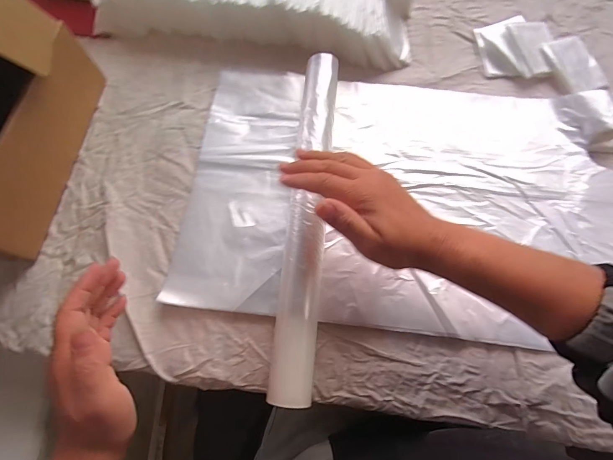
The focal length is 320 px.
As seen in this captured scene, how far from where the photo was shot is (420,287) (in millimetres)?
335

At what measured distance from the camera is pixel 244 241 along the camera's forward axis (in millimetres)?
351

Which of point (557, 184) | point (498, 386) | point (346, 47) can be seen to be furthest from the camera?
point (346, 47)

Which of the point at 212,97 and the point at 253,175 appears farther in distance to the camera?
the point at 212,97

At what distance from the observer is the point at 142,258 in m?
0.351

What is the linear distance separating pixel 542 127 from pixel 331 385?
15.60 inches

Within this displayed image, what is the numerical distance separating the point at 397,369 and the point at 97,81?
1.635 ft

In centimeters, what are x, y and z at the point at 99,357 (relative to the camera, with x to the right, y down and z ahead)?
(-13.6, 8.4, 21.1)

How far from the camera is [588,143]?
38.6cm

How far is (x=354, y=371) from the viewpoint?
0.318 m

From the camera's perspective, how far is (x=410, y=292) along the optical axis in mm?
334

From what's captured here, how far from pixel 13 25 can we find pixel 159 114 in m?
0.148

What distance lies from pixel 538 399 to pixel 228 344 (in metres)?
0.300

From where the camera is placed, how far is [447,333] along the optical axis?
0.319 metres

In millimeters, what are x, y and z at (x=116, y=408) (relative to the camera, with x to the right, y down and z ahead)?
(-129, 121, 217)

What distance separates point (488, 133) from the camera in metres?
0.400

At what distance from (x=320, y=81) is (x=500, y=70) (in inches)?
10.10

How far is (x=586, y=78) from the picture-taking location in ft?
1.370

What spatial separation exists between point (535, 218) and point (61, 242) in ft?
1.759

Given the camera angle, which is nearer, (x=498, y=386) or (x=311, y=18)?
(x=498, y=386)

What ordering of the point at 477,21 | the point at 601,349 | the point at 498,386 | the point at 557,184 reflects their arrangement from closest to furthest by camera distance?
the point at 601,349, the point at 498,386, the point at 557,184, the point at 477,21

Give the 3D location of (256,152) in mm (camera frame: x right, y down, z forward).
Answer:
(-60, -93, 389)

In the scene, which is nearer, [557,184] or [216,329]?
[216,329]
